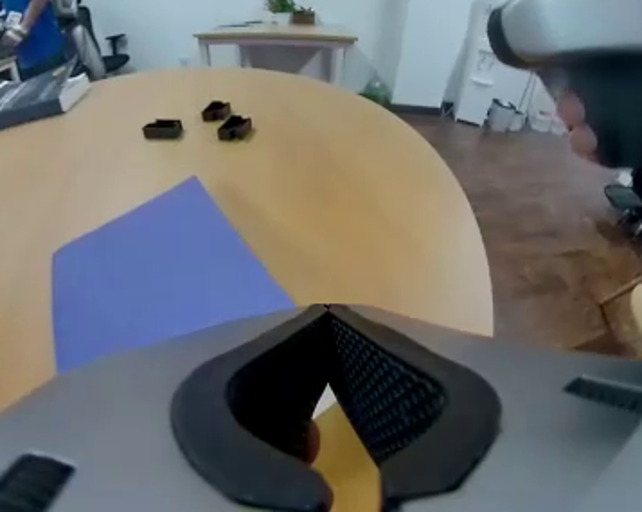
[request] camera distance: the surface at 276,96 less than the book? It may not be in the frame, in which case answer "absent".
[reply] no
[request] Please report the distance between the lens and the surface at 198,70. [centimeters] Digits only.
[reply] 57.9
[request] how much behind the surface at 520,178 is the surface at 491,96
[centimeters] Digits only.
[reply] 37.3
